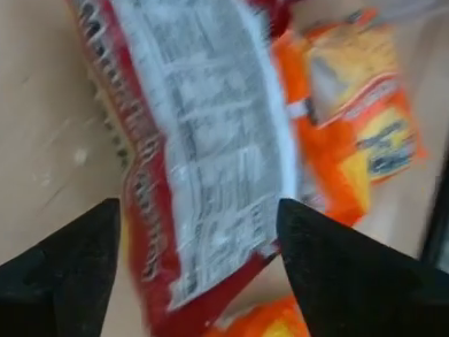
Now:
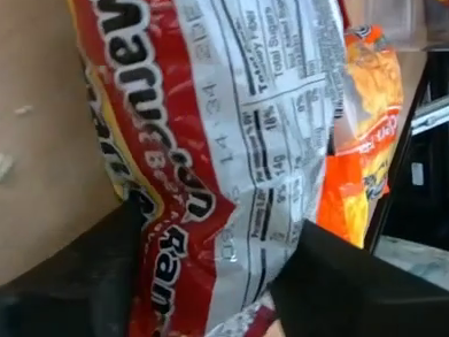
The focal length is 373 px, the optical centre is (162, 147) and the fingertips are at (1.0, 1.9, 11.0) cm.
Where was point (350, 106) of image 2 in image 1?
[326, 81]
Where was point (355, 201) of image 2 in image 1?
[350, 162]
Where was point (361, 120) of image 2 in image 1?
[339, 91]
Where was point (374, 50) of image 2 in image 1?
[355, 30]
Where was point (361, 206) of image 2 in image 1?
[358, 167]
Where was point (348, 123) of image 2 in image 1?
[328, 95]
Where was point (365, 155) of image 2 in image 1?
[353, 121]
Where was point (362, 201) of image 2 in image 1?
[359, 163]
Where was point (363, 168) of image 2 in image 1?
[354, 133]
